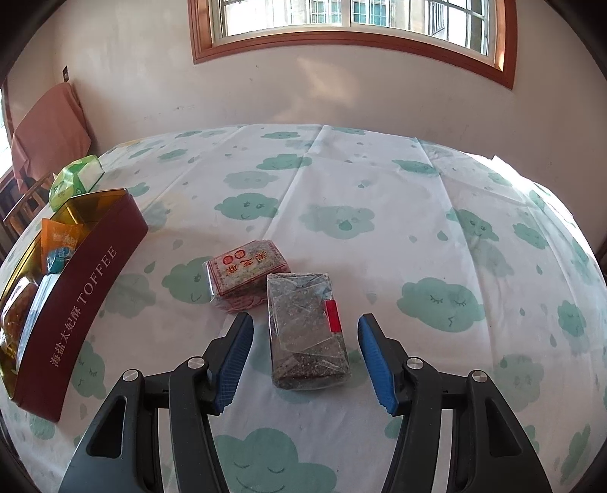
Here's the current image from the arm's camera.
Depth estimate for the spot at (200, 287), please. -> Roughly 6.2 in from the viewpoint.
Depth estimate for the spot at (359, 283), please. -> Roughly 6.2 in from the viewpoint.
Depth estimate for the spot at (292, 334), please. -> Roughly 4.1 in from the viewpoint.
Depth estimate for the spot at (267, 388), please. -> Roughly 4.4 in from the viewpoint.
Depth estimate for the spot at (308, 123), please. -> Roughly 38.0 in from the viewpoint.
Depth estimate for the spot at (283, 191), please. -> Roughly 9.3 in from the viewpoint.
